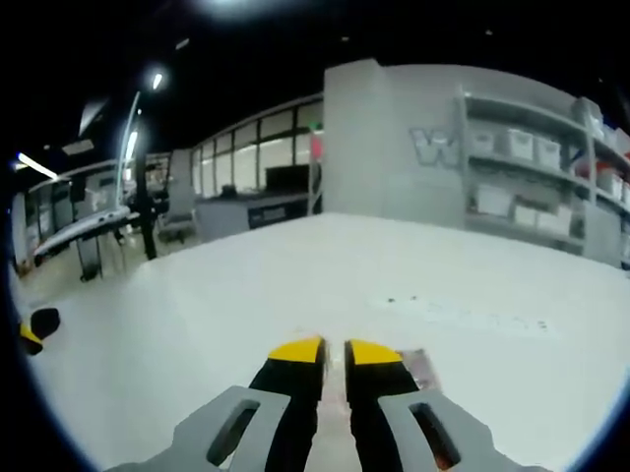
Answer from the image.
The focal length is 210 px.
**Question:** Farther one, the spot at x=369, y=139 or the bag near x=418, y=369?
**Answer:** Probably the spot at x=369, y=139.

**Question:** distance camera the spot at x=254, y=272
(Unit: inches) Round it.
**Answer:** 14 inches from the camera.

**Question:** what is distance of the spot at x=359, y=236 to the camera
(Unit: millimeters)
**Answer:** 598 millimeters.

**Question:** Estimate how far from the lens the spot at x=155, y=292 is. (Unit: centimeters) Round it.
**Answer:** It's roughly 25 centimeters from the lens.

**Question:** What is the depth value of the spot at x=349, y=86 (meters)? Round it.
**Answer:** That's 2.42 meters.

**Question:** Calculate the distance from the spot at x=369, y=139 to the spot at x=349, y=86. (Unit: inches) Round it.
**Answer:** approx 37 inches

